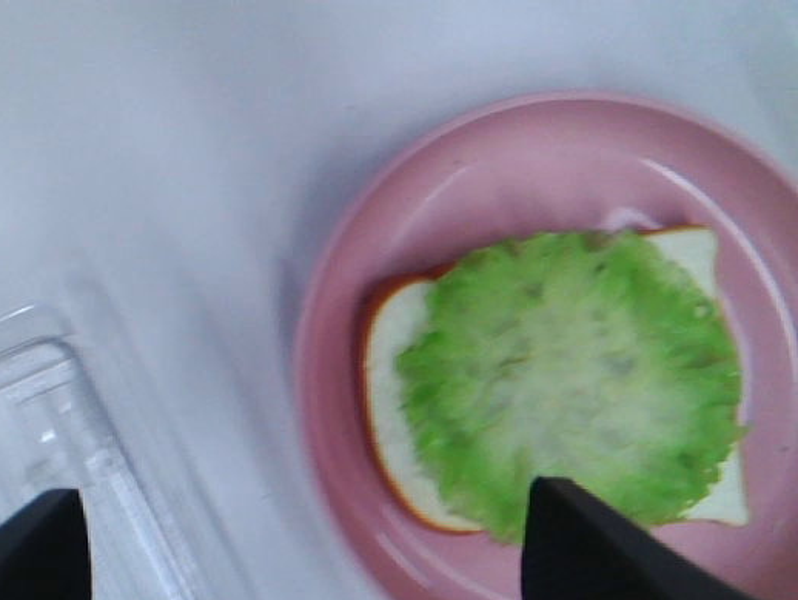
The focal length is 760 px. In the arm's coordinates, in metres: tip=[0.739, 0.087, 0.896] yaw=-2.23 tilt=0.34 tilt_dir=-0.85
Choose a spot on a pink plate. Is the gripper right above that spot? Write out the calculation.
Pink plate: at (573, 161)
Going straight down, the gripper lands at: (262, 408)
Gap right in the picture: about 0.113 m
Gap up in the picture: about 0.094 m
Picture right, in the arm's axes = (cos(yaw), sin(yaw)) = (cos(-2.23), sin(-2.23)) = (-0.612, -0.790)
Picture up, in the arm's axes = (-sin(yaw), cos(yaw)) = (0.790, -0.612)
Move = gap right * picture right + gap up * picture up = 0.113 * (-0.612, -0.790) + 0.094 * (0.790, -0.612) = (0.005, -0.147) m
Target = tip + move = (0.739, 0.087) + (0.005, -0.147) = (0.744, -0.060) m
Length of the move = sqrt(0.005^2 + (-0.147)^2) = 0.147 m
Lined up (within 0.02 m)? 0.147 >= 0.02, so no
